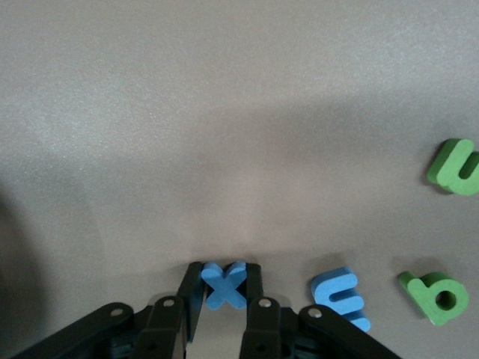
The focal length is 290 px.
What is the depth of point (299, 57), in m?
0.14
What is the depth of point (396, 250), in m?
0.15
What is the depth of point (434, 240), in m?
0.15
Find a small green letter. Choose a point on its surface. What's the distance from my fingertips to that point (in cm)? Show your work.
Where the fingertips would meet: at (223, 292), depth: about 16.4 cm
Small green letter: at (441, 297), depth: about 15.7 cm
Forward = object depth - fingertip depth = 15.7 - 16.4 = -0.7 cm
Right of the fingertips: about 11.9 cm
Down from the fingertips: about 0.0 cm
Distance = sqrt(forward^2 + right^2 + down^2) = sqrt((-0.7)^2 + 11.9^2 + 0.0^2) = 11.9 cm
